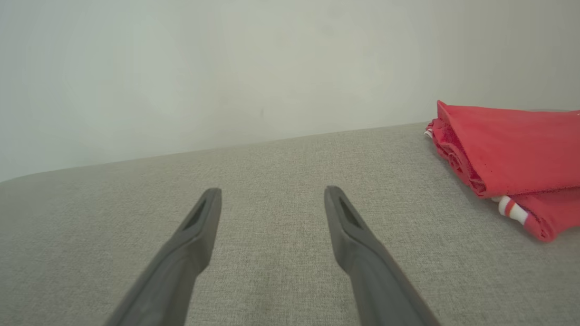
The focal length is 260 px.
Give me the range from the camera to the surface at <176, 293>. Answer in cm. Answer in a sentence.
The distance from the camera to the surface at <176, 293> is 6.4 centimetres.
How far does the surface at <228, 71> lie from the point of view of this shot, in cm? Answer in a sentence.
The surface at <228, 71> is at a depth of 49.7 centimetres.
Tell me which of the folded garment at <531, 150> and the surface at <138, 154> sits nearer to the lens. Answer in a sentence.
Between the folded garment at <531, 150> and the surface at <138, 154>, the one more in the foreground is the folded garment at <531, 150>.
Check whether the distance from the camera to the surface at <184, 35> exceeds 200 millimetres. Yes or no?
Yes
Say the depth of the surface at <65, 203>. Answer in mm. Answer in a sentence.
The distance between the lens and the surface at <65, 203> is 301 millimetres.
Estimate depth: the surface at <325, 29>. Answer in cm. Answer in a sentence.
Seen from the camera, the surface at <325, 29> lies at a depth of 45.2 centimetres.
